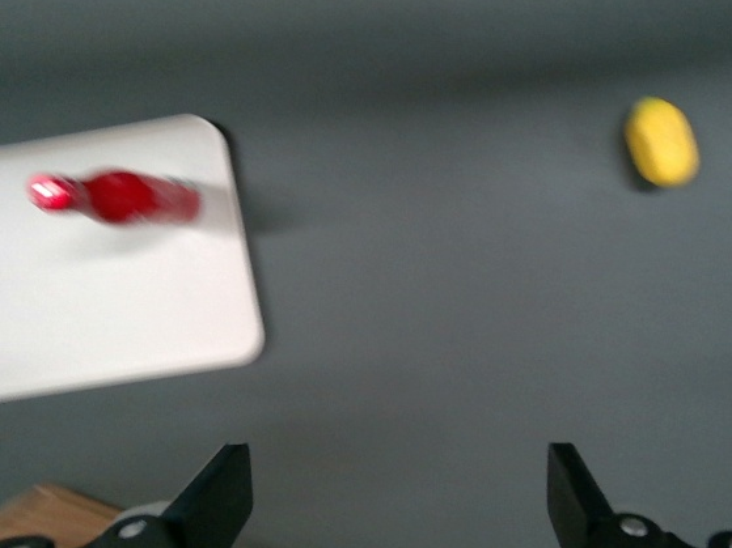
Operator: How wide is the bottle, for grasping purposes? Roughly is fine. Don't use digits.
Robot: four centimetres
Operator: From the tray at x=132, y=319, how far is the bottle at x=118, y=198? Roughly is fine. Don't use digits.
Robot: twenty centimetres
Operator: Who's closer to the camera, the tray or the bottle?
Robot: the bottle
